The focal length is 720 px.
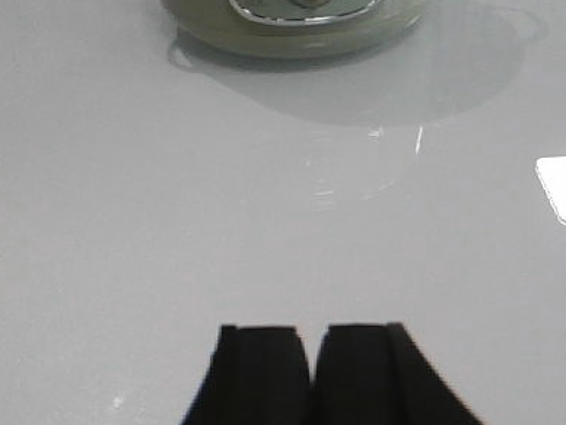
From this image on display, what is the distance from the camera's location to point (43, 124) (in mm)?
537

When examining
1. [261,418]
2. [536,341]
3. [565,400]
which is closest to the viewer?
[261,418]

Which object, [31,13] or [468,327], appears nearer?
[468,327]

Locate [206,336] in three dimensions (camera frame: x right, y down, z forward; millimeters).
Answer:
(-39, 64, 374)

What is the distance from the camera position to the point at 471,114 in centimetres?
51.9

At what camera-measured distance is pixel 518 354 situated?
0.36m

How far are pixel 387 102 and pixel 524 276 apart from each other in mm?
191

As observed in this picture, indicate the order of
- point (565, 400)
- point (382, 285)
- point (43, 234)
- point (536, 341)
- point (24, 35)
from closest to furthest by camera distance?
point (565, 400), point (536, 341), point (382, 285), point (43, 234), point (24, 35)

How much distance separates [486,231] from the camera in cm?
42.4

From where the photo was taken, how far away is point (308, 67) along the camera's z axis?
22.91 inches

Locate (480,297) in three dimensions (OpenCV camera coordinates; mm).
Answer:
(106, 45, 386)

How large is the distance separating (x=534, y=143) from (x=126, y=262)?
0.28 metres

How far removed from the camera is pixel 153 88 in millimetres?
570

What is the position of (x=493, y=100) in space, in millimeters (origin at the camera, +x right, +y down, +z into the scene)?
(158, -84, 533)

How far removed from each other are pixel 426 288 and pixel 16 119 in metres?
0.34

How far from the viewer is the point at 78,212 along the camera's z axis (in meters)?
0.46

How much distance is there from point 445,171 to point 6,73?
14.51 inches

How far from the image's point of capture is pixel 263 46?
0.55 metres

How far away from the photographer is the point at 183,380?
35.5 centimetres

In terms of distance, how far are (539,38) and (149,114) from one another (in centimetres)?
33.4

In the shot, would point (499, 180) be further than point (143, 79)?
No

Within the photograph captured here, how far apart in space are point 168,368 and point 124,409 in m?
0.03

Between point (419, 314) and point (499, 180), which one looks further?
point (499, 180)
